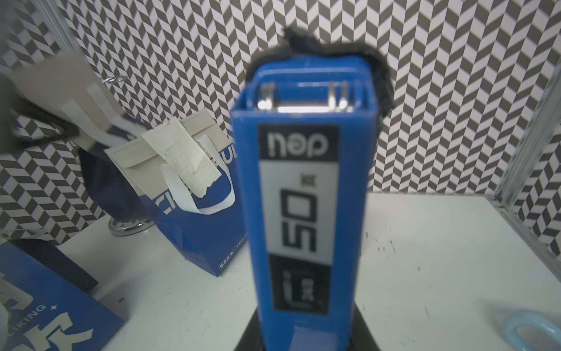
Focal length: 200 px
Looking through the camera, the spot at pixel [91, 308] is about 0.286 metres away.
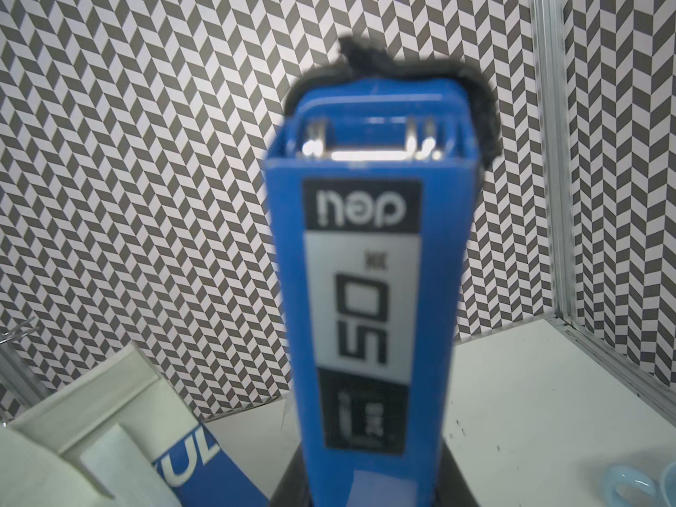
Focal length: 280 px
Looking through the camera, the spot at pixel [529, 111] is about 0.479 metres away.
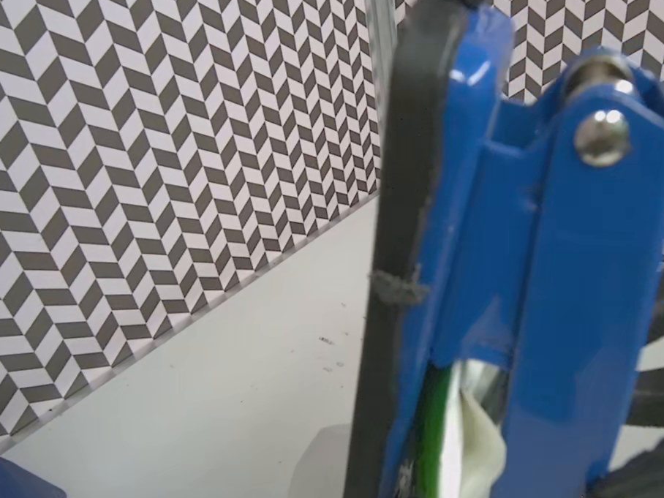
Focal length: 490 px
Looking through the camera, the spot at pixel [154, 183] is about 0.575 metres away.
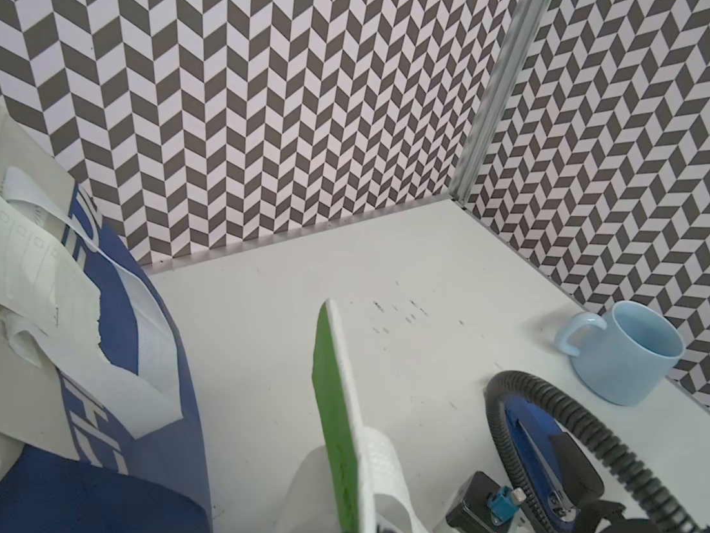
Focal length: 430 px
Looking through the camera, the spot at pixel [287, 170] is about 0.599 metres away.
